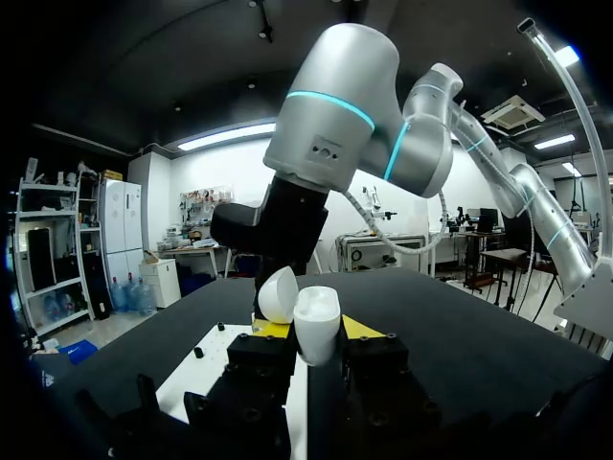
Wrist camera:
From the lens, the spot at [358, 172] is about 9.9 feet away.
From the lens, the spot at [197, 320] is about 1.0 feet away.
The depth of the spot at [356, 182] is 9.9 feet.
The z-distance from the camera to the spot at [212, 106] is 8.0 feet.
